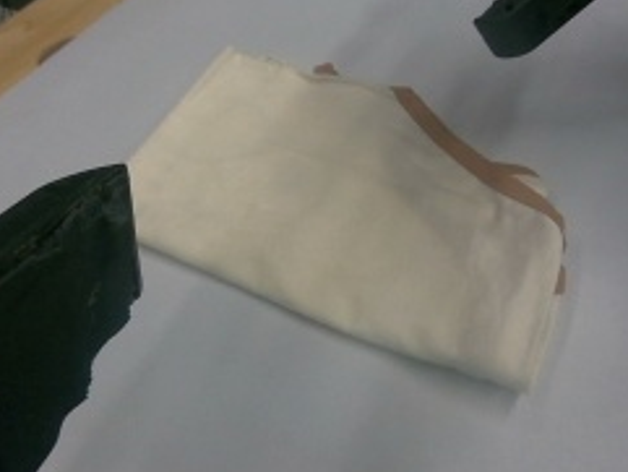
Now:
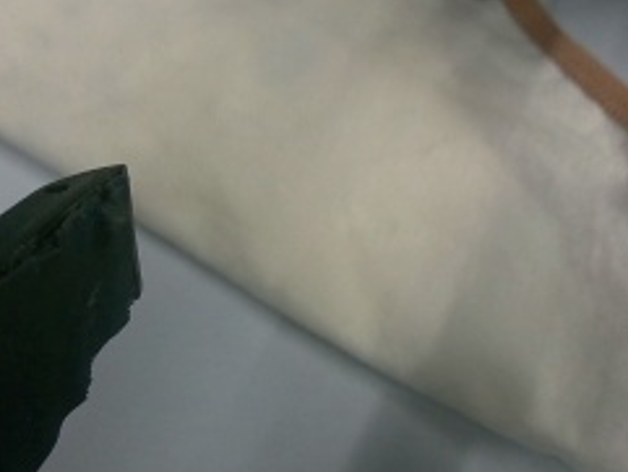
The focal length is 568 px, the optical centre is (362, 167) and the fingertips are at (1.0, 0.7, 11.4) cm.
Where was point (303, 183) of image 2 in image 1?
[307, 244]
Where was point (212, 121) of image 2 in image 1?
[254, 217]
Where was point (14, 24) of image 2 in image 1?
[139, 180]
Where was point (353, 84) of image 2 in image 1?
[332, 186]
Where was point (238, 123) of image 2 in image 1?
[269, 216]
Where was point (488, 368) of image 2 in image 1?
[411, 325]
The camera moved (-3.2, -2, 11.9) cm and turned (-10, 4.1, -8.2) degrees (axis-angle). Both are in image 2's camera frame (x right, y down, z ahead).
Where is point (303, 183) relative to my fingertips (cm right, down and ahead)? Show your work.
In image 1: (307, 244)
Lens distortion: small
With the camera's turn undone = (307, 244) rotated by (10, -4.1, 8.2) degrees = (263, 133)
Parallax in y = 133 − 183 = -50 px
Pixels from centre = 133 − 167 = -34 px
Depth = (focal length × move down − pixels from centre × move ahead) / parallax = (568 × (-2) − (-34) × 11.9) / (-50) = (-1136 − (-404.6)) / (-50) = -731.4 / (-50) = 14.6 cm
Right of the camera = (x − centre x) × depth / focal length = (303 − 362) × 14.6 / 568 = -1.5 cm
Down from the camera = (y − centre y) × depth / focal length = (183 − 167) × 14.6 / 568 = 0.4 cm
From the fingertips = (right, down, depth) − fingertips = (-1.5, 0.4, 14.6) − (1.0, 0.7, 11.4) = (-2.5, -0.3, 3.2) cm
Between the fingers? no
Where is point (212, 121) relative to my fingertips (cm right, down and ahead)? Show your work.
In image 1: (254, 217)
Lens distortion: small
With the camera's turn undone = (254, 217) rotated by (10, -4.1, 8.2) degrees = (212, 99)
Parallax in y = 99 − 121 = -22 px
Pixels from centre = 99 − 167 = -68 px
Depth = (focal length × move down − pixels from centre × move ahead) / parallax = (568 × (-2) − (-68) × 11.9) / (-22) = (-1136 − (-809.2)) / (-22) = -326.8 / (-22) = 14.9 cm
Right of the camera = (x − centre x) × depth / focal length = (212 − 362) × 14.9 / 568 = -3.9 cm
Down from the camera = (y − centre y) × depth / focal length = (121 − 167) × 14.9 / 568 = -1.2 cm
From the fingertips = (right, down, depth) − fingertips = (-3.9, -1.2, 14.9) − (1.0, 0.7, 11.4) = (-4.9, -1.9, 3.5) cm
Between the fingers? no
